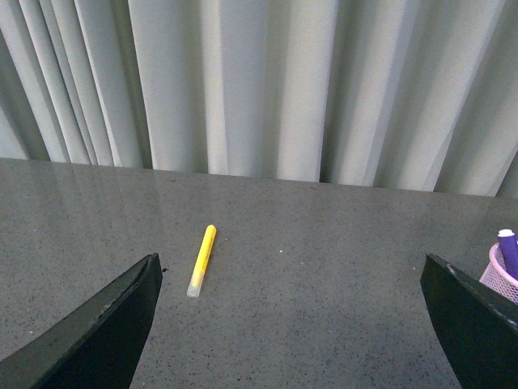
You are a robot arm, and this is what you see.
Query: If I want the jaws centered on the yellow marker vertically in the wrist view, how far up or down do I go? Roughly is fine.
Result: Down by 9 in
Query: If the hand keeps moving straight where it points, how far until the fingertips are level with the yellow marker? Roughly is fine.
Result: 9 in
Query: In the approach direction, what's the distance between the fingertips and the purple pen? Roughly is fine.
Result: 8 in
